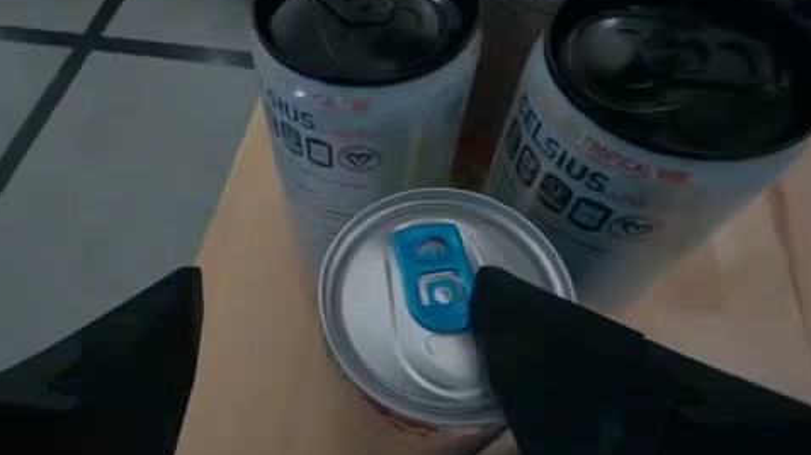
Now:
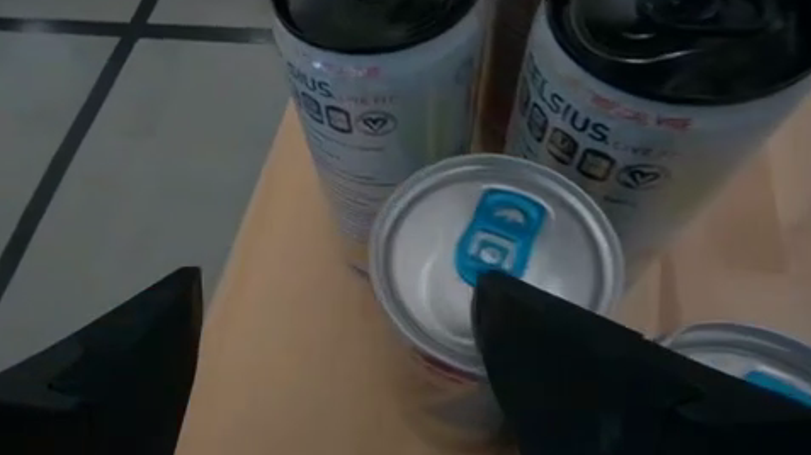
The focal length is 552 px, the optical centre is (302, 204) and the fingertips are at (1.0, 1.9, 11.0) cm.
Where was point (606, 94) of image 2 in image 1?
[606, 142]
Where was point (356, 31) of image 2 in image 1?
[343, 61]
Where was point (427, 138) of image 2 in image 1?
[406, 176]
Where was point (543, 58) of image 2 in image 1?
[539, 101]
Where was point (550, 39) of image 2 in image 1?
[548, 82]
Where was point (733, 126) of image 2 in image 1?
[731, 182]
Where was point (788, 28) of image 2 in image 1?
[783, 88]
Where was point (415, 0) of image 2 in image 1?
[407, 33]
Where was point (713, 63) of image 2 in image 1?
[709, 118]
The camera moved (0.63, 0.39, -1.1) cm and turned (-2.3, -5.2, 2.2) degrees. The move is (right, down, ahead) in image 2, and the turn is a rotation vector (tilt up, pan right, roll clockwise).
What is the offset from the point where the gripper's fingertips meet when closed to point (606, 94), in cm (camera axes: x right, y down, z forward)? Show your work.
Same point in image 1: (606, 142)
Lens distortion: small
Without the rotation = (606, 142) rotated by (2.3, 5.2, -2.2) degrees = (674, 102)
Disparity in x = 674 − 606 = 68 px
Pixels from centre = 674 − 302 = 372 px
Depth = (focal length × move right − pixels from centre × move ahead) / disparity = (552 × 0.63 − 372 × (-1.1)) / 68 = (347.76 − (-409.2)) / 68 = 756.96 / 68 = 11.1 cm
Right of the camera = (x − centre x) × depth / focal length = (606 − 302) × 11.1 / 552 = 6.1 cm
Down from the camera = (y − centre y) × depth / focal length = (94 − 204) × 11.1 / 552 = -2.2 cm
From the fingertips = (right, down, depth) − fingertips = (6.1, -2.2, 11.1) − (1.0, 1.9, 11.0) = (5.1, -4.1, 0.1) cm
If I closed now, would that point be between the fingertips? no
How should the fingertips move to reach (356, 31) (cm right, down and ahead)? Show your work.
Same point in image 1: (343, 61)
Lens distortion: small
Without the rotation = (343, 61) rotated by (2.3, 5.2, -2.2) degrees = (389, 33)
Disparity in x = 389 − 356 = 33 px
Pixels from centre = 389 − 302 = 87 px
Depth = (focal length × move right − pixels from centre × move ahead) / disparity = (552 × 0.63 − 87 × (-1.1)) / 33 = (347.76 − (-95.7)) / 33 = 443.46 / 33 = 13.4 cm
Right of the camera = (x − centre x) × depth / focal length = (356 − 302) × 13.4 / 552 = 1.3 cm
Down from the camera = (y − centre y) × depth / focal length = (31 − 204) × 13.4 / 552 = -4.2 cm
From the fingertips = (right, down, depth) − fingertips = (1.3, -4.2, 13.4) − (1.0, 1.9, 11.0) = (0.3, -6.1, 2.4) cm
If I closed now, would that point be between the fingertips? no
